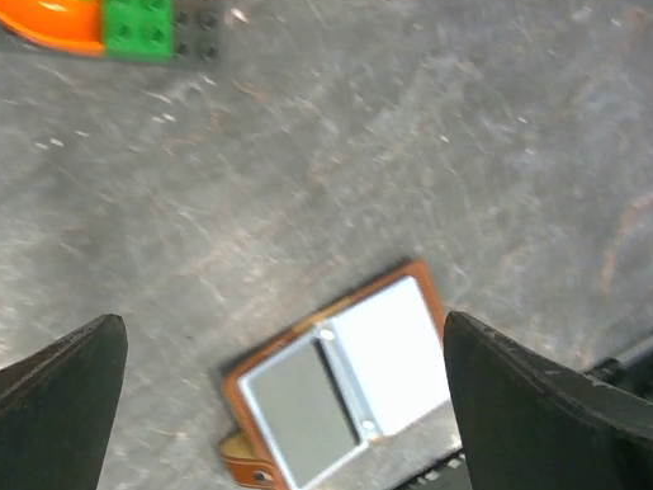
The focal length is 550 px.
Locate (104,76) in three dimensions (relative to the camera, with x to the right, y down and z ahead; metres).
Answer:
(-0.118, -0.089, 0.284)

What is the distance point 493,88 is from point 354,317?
0.634ft

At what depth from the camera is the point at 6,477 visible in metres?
0.081

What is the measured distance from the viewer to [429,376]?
38.3cm

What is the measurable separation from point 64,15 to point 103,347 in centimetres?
19.8

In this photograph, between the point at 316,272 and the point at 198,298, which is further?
the point at 316,272

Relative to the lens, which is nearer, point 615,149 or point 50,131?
point 50,131

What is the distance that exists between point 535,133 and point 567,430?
0.374 metres

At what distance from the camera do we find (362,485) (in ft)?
1.250

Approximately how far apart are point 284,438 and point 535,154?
27.6 centimetres

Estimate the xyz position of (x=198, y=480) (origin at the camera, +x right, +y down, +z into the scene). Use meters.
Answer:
(-0.079, 0.144, 0.327)

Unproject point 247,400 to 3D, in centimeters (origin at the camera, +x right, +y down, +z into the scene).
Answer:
(-4.7, 9.3, 32.3)

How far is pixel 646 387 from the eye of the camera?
49.5 centimetres

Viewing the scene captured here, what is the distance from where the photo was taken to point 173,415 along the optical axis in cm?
31.6

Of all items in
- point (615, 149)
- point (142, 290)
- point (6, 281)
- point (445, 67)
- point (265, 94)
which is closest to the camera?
point (6, 281)

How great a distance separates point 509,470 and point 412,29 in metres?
0.319

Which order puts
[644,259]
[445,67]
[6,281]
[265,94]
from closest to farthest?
1. [6,281]
2. [265,94]
3. [445,67]
4. [644,259]

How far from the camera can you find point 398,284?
0.361 m

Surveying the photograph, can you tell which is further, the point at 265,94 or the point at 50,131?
the point at 265,94

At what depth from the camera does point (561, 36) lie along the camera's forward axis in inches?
16.70

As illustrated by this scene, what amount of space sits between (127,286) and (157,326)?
0.096 feet

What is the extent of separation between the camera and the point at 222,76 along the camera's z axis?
0.312 metres

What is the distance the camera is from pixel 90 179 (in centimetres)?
28.5
